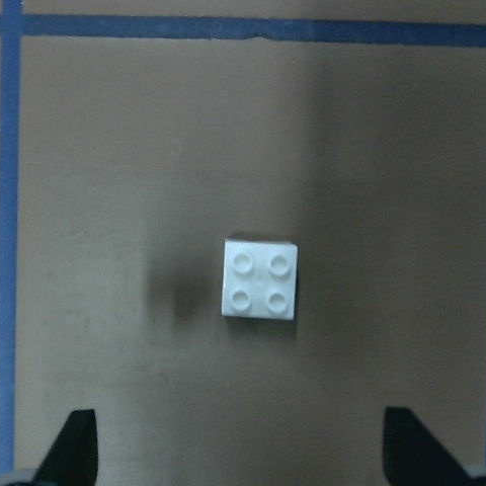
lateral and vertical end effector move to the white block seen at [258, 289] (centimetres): 1.1 to the right; 3.2 up
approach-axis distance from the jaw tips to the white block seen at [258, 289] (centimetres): 5.3
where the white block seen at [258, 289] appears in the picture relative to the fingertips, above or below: above
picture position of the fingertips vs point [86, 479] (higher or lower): higher
